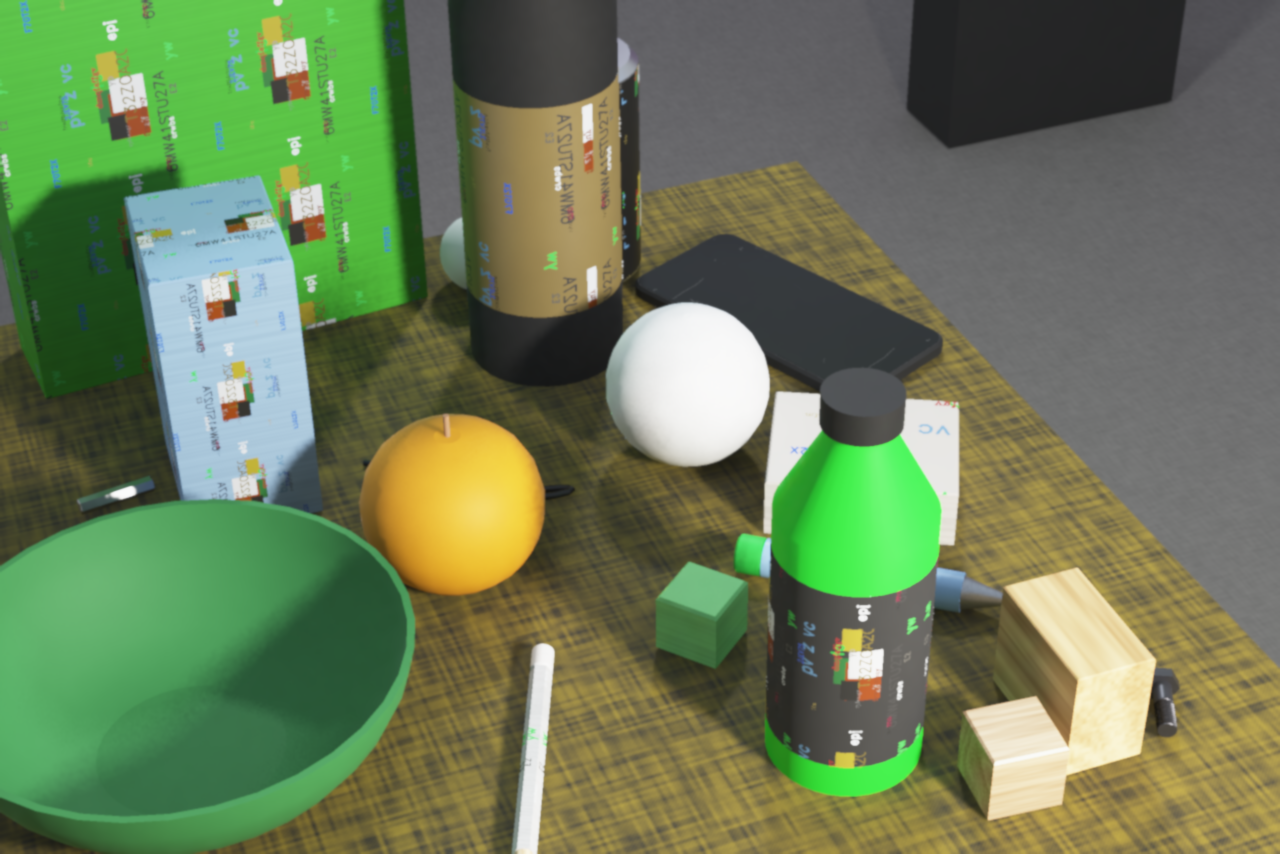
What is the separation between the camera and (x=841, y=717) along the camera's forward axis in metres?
0.806

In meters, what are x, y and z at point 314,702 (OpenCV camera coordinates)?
(-0.129, 0.109, 0.865)

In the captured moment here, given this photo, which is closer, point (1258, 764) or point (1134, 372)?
point (1258, 764)

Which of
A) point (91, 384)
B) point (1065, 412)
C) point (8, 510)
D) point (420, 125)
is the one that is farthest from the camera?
point (420, 125)

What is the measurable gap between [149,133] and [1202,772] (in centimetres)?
54.2

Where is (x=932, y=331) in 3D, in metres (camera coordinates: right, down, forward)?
(0.144, -0.047, 1.076)

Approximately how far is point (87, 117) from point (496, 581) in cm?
28.8

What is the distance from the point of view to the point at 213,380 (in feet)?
3.019

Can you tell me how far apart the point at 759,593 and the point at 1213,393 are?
1.383m

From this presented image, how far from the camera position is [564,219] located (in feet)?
3.291

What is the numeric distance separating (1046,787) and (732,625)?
0.147 m

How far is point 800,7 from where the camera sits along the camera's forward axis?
2.954m

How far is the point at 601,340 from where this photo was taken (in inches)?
41.50

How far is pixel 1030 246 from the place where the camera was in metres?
2.438

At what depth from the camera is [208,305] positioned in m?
0.899

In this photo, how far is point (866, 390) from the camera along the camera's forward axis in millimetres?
758

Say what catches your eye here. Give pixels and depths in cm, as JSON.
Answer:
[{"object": "ball", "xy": [687, 384], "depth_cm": 95.3}, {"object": "box", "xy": [226, 343], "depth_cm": 91.2}]

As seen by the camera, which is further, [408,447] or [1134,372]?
[1134,372]
